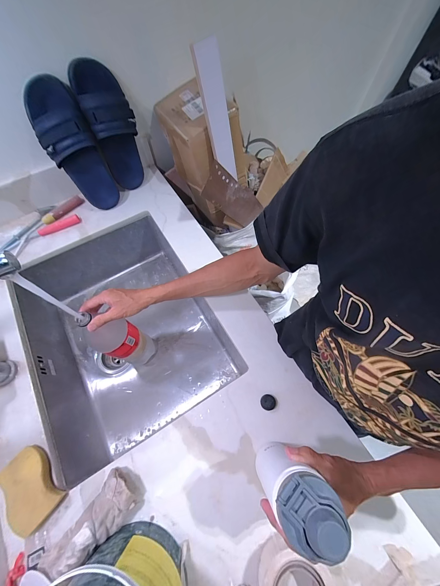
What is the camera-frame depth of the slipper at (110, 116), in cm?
63.2
